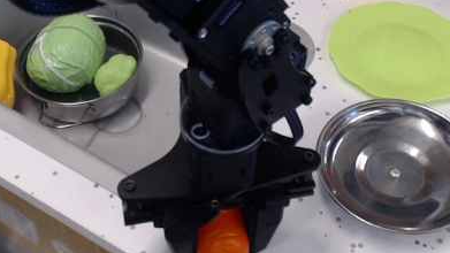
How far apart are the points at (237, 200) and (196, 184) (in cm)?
3.6
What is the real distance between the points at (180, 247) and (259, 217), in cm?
4.5
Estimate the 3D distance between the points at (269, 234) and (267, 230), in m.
0.005
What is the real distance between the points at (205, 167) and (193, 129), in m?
0.02
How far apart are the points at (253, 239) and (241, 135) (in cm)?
10.3
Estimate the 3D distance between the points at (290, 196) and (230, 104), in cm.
10.7
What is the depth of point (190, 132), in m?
0.31
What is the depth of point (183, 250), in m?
0.37
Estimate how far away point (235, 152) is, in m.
0.30
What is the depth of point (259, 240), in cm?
37.8
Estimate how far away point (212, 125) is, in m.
0.30
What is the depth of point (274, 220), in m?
0.36
